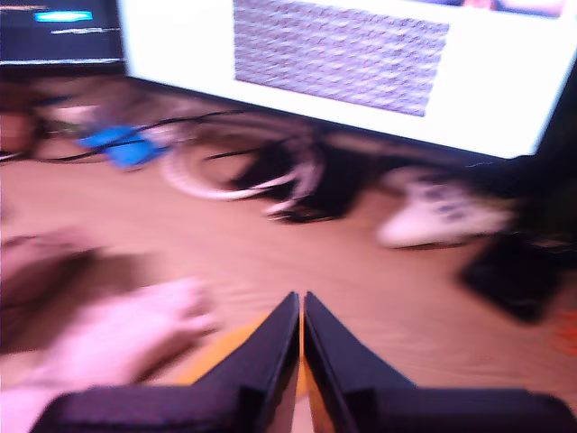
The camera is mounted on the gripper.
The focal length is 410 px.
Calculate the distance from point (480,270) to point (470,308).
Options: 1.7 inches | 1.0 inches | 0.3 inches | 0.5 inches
1.7 inches

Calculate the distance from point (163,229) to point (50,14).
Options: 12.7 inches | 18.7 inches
12.7 inches

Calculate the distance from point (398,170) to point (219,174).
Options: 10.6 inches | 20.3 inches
10.6 inches

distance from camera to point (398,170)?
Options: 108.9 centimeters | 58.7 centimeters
58.7 centimeters

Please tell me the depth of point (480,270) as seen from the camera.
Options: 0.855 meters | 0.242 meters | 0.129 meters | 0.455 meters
0.455 meters

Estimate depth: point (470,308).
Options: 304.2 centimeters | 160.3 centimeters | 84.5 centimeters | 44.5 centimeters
44.5 centimeters

